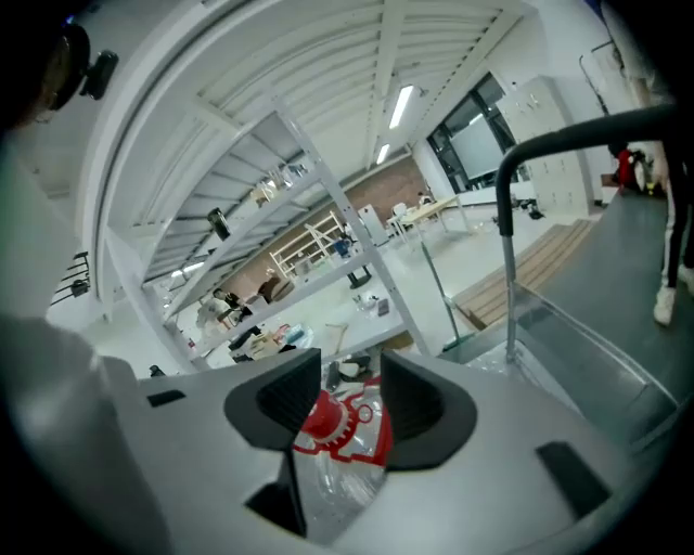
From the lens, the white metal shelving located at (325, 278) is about 0.77 m away.
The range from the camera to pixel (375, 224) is 5.52 m.
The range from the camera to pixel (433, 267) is 0.72 m.
